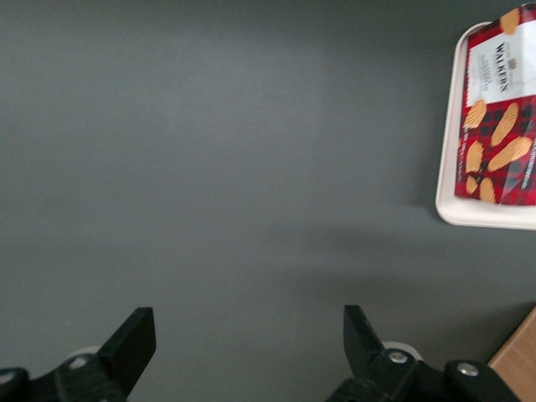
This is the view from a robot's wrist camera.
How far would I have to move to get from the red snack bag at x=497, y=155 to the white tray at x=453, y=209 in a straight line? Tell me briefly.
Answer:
Somewhere around 107 millimetres.
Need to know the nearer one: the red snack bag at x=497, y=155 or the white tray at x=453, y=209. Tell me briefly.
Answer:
The red snack bag is closer.
